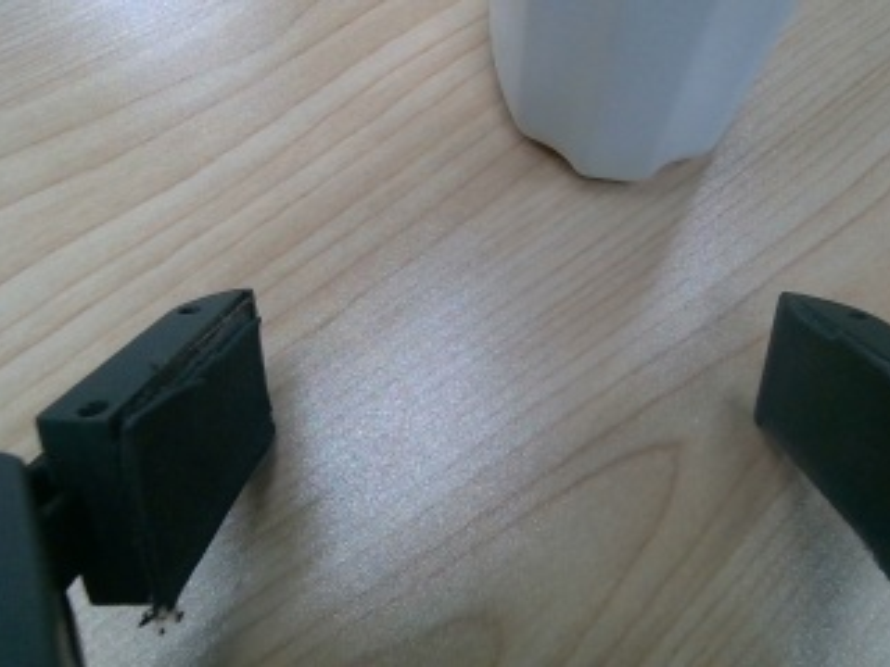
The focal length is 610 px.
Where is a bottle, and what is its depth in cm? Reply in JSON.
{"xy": [624, 73], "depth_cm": 9.8}
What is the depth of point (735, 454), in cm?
10.0
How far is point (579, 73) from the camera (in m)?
0.102
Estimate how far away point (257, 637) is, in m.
0.087
